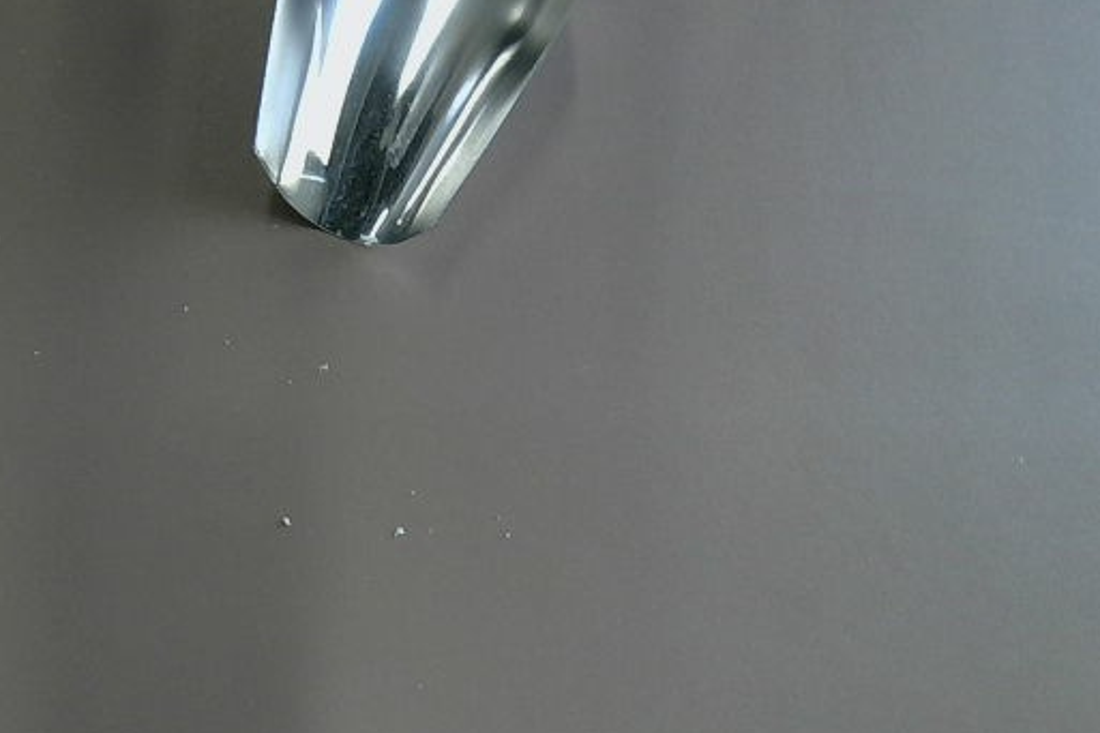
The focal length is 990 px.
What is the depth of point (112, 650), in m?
0.34
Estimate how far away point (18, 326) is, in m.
0.35
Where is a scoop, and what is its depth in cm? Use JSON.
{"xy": [423, 31], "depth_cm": 34.3}
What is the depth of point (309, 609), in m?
0.35
